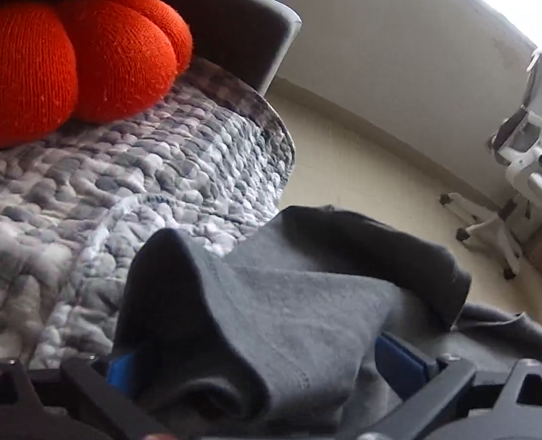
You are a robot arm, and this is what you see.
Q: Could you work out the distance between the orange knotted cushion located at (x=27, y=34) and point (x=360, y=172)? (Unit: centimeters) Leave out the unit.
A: 149.5
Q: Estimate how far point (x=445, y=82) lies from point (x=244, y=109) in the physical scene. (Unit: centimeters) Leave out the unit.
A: 177.1
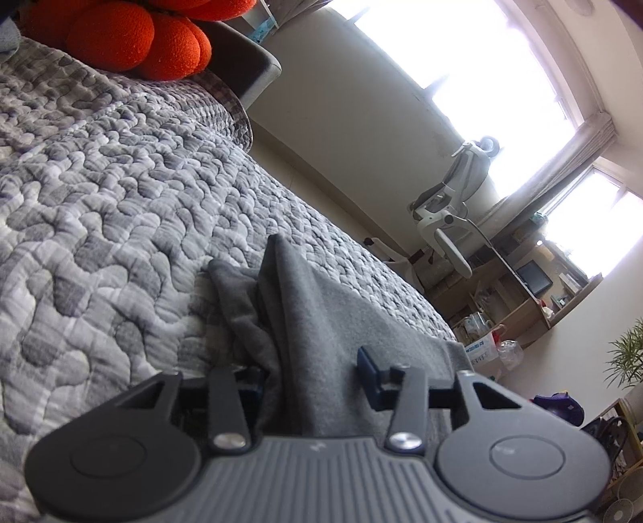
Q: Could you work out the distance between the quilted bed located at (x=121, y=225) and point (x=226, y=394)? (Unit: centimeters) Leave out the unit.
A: 11.1
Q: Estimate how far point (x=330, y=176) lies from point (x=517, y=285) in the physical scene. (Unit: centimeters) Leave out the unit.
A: 166.2
